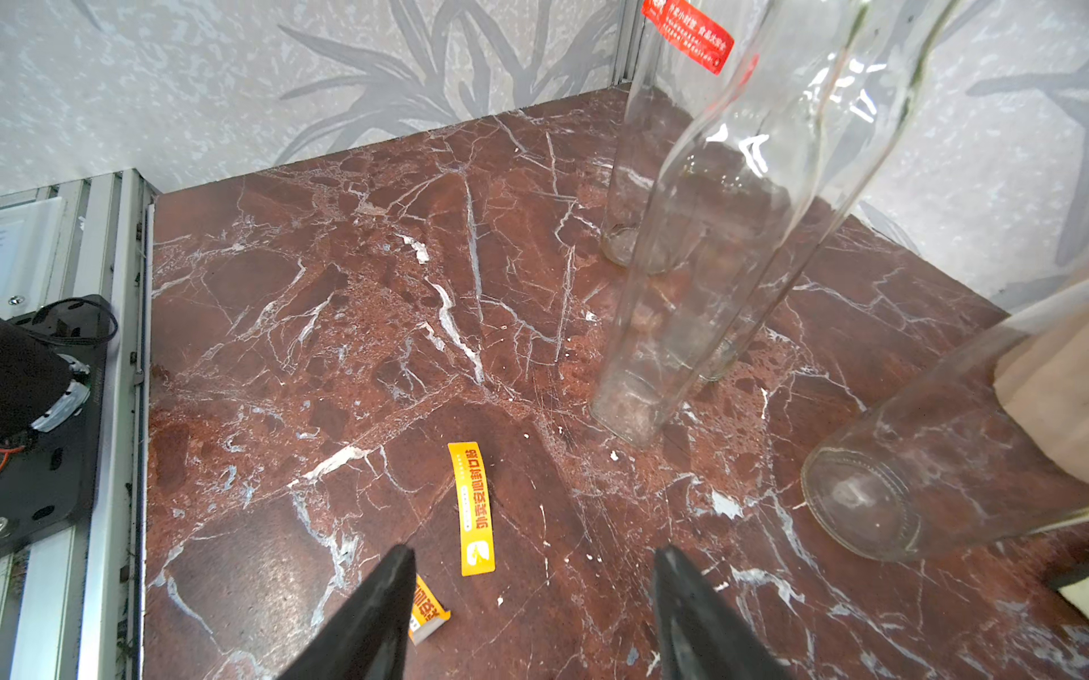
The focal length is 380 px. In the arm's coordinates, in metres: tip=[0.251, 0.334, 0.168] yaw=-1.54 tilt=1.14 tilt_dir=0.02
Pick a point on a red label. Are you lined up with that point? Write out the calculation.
Red label: at (687, 33)
Going straight down, the gripper lands at: (527, 624)
Error right in the picture: about 0.092 m
Error up in the picture: about 0.267 m
Picture right, in the arm's axes = (cos(yaw), sin(yaw)) = (cos(-1.54), sin(-1.54)) = (0.031, -1.000)
Picture up, in the arm's axes = (-sin(yaw), cos(yaw)) = (1.000, 0.031)
Move = error right * picture right + error up * picture up = 0.092 * (0.031, -1.000) + 0.267 * (1.000, 0.031) = (0.270, -0.084) m
New position = tip + move = (0.251, 0.334) + (0.270, -0.084) = (0.521, 0.250) m
Distance to move = sqrt(0.270^2 + (-0.084)^2) = 0.283 m
Lined up (within 0.02 m)? 0.283 >= 0.02, so no
